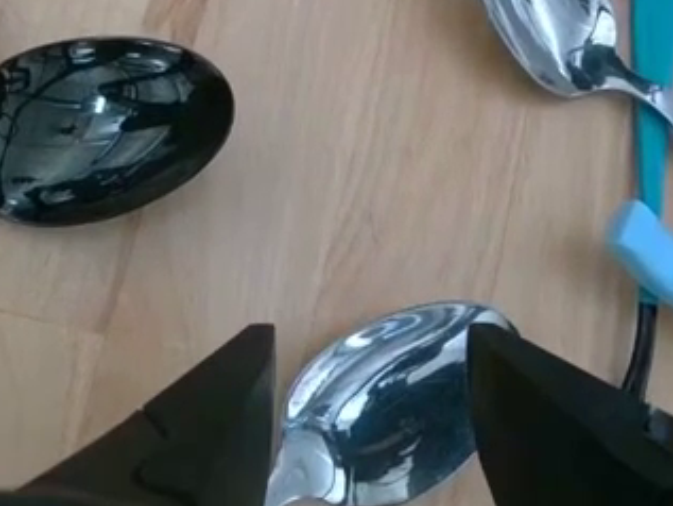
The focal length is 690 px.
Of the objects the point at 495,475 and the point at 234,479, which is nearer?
the point at 234,479

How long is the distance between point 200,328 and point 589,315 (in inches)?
4.16

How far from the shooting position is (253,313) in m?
0.167

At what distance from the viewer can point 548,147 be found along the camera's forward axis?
7.71 inches

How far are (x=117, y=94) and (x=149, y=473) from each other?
100 mm

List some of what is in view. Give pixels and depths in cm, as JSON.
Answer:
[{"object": "silver spoon bowl", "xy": [389, 383], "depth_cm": 15.7}, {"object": "crossing blue handle", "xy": [657, 37], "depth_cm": 20.8}, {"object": "black-bowled spoon", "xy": [79, 130], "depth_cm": 14.1}]

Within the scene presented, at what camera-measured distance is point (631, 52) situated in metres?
0.207

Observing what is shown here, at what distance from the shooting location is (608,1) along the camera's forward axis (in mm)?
190

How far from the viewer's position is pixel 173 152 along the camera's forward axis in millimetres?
141

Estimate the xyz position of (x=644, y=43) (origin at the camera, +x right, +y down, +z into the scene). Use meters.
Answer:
(0.091, -0.062, 0.206)

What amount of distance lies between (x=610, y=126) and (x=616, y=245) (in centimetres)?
4.5

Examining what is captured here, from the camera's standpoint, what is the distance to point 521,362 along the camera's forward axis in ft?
0.297

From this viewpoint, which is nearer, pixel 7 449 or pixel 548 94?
pixel 7 449

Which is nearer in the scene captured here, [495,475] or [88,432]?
[495,475]

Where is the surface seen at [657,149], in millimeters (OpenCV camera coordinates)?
(92, -30, 202)

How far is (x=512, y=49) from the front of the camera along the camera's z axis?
183 mm

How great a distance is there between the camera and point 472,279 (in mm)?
184

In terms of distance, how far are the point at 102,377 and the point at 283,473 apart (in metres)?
0.047
